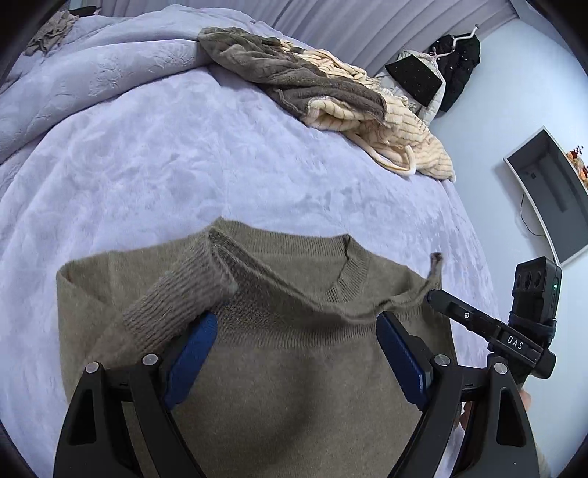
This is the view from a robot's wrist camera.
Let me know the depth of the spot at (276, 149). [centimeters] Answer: 27.3 cm
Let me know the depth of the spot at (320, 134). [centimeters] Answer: 33.6 cm
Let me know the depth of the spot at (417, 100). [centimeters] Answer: 118.8 cm
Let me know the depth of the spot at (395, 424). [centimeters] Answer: 17.2 cm
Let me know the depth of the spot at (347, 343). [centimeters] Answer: 19.1 cm
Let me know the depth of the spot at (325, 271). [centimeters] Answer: 22.3 cm
